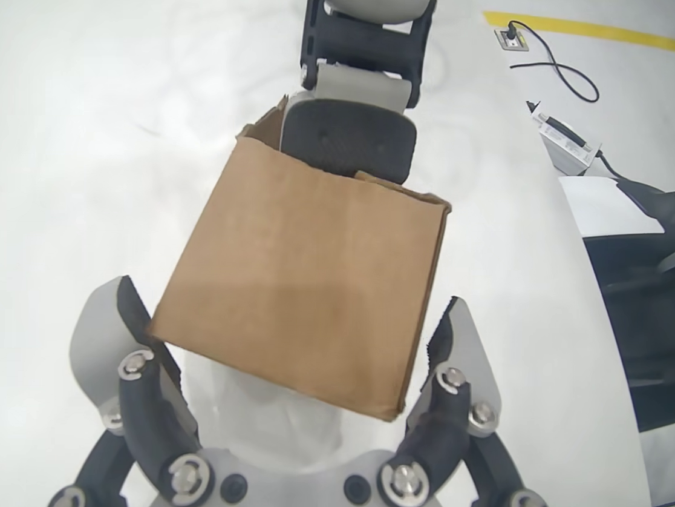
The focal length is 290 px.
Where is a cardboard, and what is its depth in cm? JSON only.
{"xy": [301, 280], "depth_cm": 10.0}
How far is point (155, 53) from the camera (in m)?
0.23
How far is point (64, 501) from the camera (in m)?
0.06
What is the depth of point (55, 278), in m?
0.17
